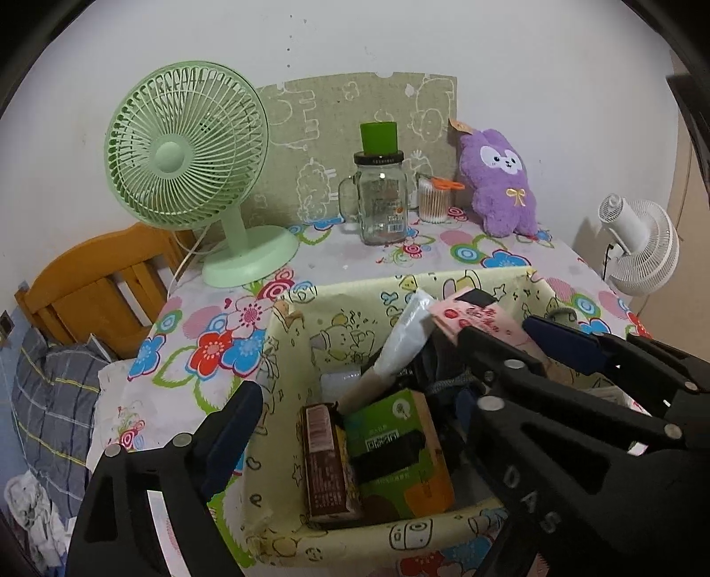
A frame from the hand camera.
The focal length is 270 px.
[INFO] measured depth of the white bag roll near (x=400, y=346): 6 inches
[INFO] measured depth of pixel (x=424, y=475): 5 inches
[INFO] measured depth of pixel (x=392, y=419): 6 inches
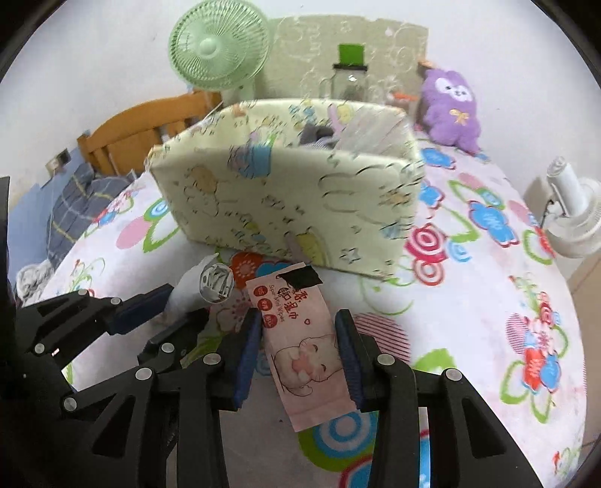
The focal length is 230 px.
[INFO] measured depth of pixel (x=396, y=344): 5 inches
[INFO] measured depth of the purple plush toy near (x=451, y=109): 13 inches
[INFO] measured depth of pixel (x=169, y=130): 25 inches
